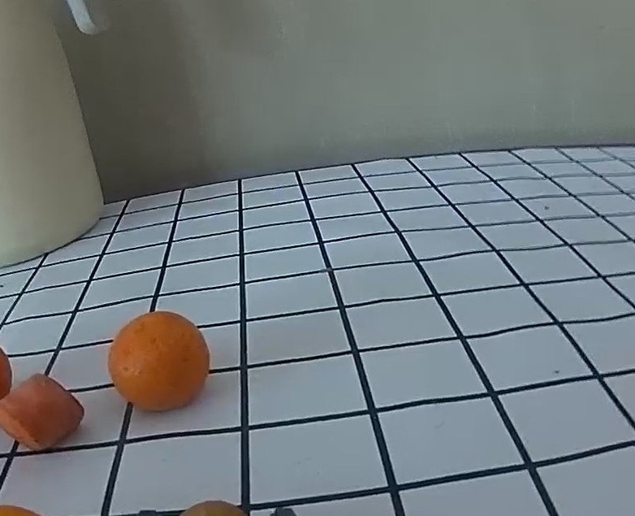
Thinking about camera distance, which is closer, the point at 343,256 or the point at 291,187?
the point at 343,256

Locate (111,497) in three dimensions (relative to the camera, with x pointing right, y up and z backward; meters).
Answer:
(-0.068, -0.079, -0.182)

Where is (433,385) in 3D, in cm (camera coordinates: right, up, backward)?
(4.5, -4.7, -22.5)

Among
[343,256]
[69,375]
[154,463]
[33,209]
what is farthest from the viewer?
[33,209]

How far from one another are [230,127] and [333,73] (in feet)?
0.327

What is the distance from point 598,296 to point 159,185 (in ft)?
1.235

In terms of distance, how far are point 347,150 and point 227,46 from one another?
0.136 m

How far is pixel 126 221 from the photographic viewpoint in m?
0.443

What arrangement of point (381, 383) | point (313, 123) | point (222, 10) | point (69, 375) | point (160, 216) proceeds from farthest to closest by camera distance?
point (313, 123), point (222, 10), point (160, 216), point (69, 375), point (381, 383)

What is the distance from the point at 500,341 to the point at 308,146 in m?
0.317

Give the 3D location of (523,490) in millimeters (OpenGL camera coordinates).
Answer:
(66, -68, -172)

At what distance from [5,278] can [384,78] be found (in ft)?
1.134

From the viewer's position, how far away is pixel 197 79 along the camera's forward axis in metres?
0.495

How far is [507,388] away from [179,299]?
17.5 centimetres

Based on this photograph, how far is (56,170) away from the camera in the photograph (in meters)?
0.395

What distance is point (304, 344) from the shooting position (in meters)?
0.260

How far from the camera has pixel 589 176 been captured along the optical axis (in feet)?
1.444

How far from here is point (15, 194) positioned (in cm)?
37.6

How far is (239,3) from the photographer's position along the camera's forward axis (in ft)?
1.561

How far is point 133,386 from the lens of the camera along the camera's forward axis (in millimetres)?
214

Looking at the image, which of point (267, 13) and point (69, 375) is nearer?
point (69, 375)

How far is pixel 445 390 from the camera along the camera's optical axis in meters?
0.222

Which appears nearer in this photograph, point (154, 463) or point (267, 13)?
point (154, 463)
